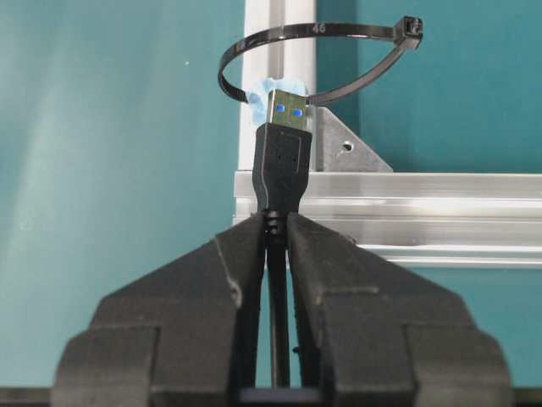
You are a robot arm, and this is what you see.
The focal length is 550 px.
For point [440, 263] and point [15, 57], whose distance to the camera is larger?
point [15, 57]

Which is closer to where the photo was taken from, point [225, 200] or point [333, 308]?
point [333, 308]

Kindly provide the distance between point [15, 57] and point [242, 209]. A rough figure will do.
about 14cm

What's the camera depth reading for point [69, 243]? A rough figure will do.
about 23cm

